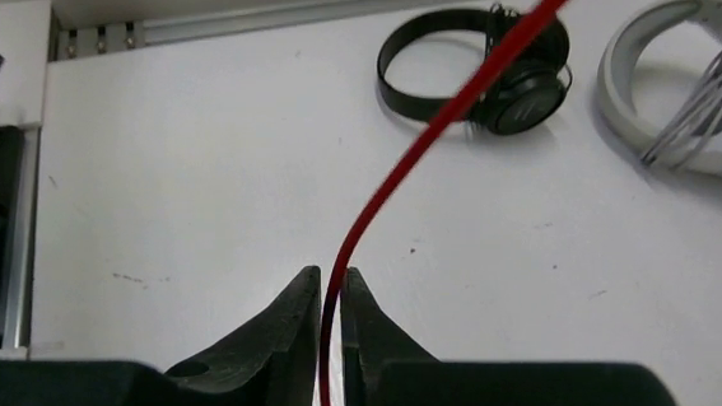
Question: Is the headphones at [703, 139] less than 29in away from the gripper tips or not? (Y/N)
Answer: Y

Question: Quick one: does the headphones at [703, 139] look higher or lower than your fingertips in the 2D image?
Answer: higher

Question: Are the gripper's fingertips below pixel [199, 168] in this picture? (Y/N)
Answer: Y

